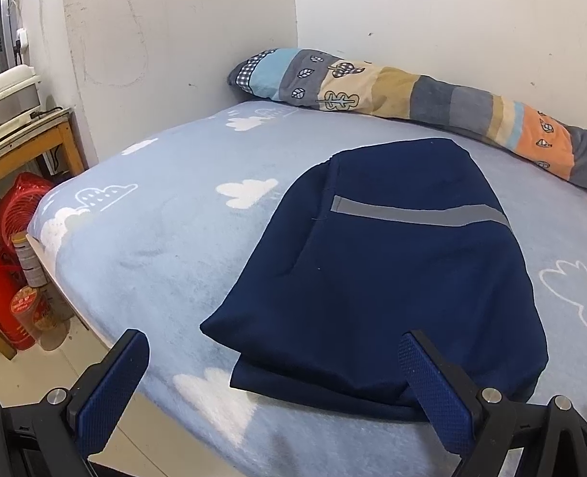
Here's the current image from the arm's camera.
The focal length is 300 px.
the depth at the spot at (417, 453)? ~155 millimeters
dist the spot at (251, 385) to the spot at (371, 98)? ~795 millimeters
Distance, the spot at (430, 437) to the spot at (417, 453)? ~15 millimeters
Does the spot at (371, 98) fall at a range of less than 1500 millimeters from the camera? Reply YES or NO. YES
